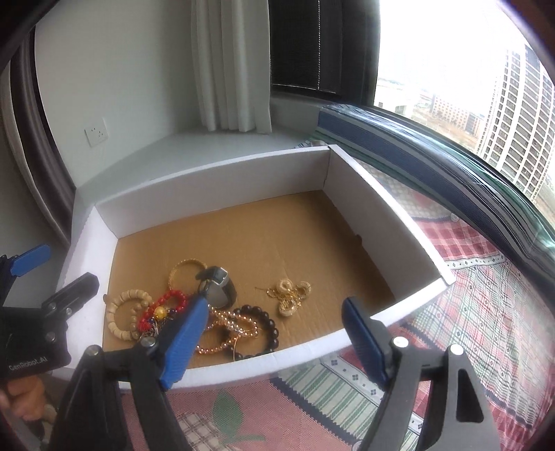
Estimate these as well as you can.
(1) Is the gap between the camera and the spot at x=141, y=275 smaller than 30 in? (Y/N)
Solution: Y
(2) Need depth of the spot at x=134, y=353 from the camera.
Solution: 2.6 in
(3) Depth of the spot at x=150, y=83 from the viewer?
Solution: 24.4 in
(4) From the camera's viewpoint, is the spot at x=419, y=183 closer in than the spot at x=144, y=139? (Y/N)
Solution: Y
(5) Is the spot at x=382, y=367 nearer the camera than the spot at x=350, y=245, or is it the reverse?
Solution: the spot at x=382, y=367
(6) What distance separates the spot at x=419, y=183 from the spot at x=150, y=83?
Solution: 42.3 in
